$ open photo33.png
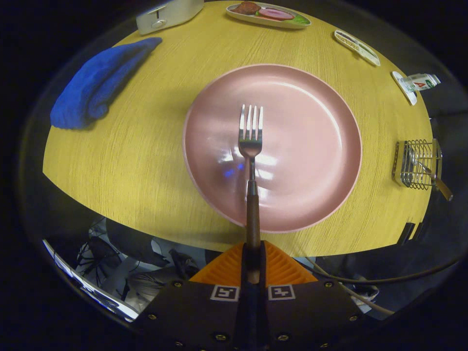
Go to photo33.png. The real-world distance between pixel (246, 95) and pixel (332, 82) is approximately 16.2 centimetres.
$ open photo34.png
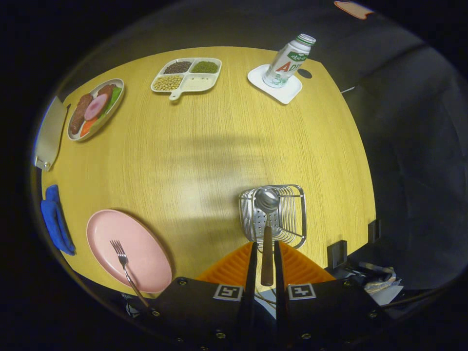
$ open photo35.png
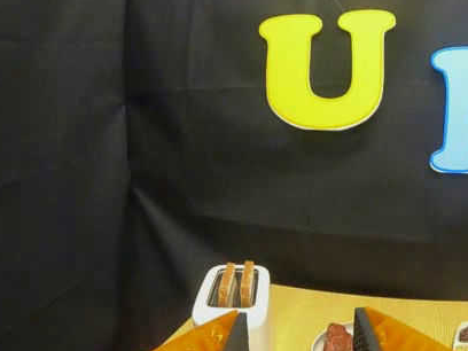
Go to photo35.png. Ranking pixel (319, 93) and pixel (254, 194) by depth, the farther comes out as pixel (254, 194).
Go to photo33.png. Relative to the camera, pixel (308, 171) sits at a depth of 16.7 centimetres.
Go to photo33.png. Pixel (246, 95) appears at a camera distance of 15.7 centimetres.
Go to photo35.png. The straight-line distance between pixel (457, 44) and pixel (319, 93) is 33.4 centimetres.
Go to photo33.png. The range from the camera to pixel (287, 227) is 15.0 centimetres.
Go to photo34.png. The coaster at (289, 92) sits 35.4 centimetres from the camera.
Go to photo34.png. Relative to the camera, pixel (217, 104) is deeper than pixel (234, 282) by 24.1 centimetres.
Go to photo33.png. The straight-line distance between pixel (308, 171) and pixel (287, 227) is 7.8 centimetres.
